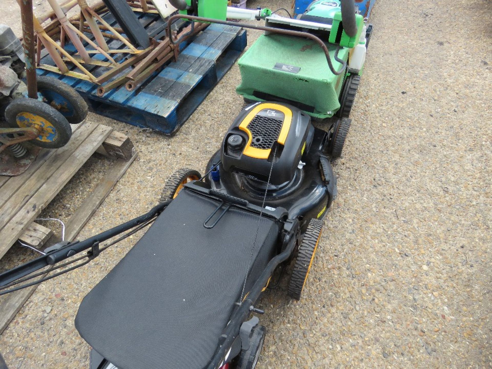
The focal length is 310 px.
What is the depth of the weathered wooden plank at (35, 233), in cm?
198.7
